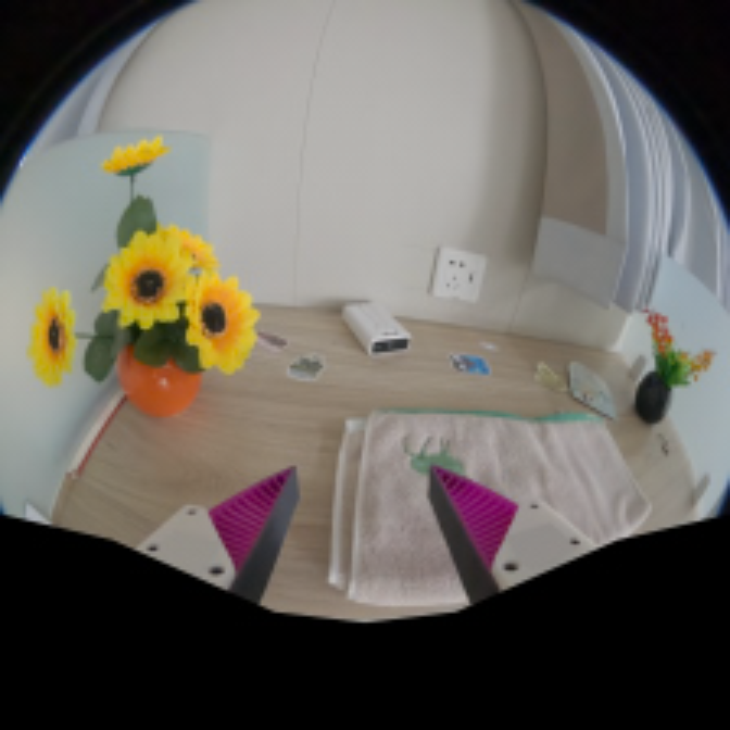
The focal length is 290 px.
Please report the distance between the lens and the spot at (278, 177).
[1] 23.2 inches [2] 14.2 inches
2
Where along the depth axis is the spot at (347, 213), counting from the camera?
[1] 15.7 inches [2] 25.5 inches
1
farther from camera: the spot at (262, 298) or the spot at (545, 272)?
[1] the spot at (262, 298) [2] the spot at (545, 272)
1
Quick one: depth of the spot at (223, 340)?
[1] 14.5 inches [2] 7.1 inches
2
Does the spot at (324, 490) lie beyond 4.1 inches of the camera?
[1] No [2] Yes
2
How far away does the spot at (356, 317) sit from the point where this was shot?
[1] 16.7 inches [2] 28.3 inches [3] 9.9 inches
1
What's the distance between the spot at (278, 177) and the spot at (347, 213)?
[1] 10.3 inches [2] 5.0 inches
2
